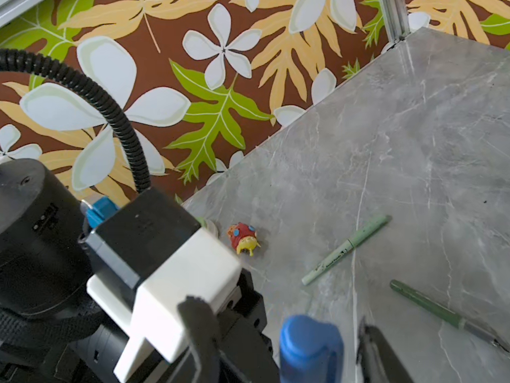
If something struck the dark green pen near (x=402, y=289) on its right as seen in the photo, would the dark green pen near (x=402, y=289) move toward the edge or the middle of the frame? the middle
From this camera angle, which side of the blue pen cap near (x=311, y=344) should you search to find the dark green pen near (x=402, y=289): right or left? right
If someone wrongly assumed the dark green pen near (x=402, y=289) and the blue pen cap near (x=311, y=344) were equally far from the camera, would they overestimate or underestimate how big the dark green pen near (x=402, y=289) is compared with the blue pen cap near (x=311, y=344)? underestimate
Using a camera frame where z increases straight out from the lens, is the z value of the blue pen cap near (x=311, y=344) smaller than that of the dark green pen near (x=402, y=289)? yes
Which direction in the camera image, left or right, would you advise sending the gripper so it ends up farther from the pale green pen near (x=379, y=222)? left
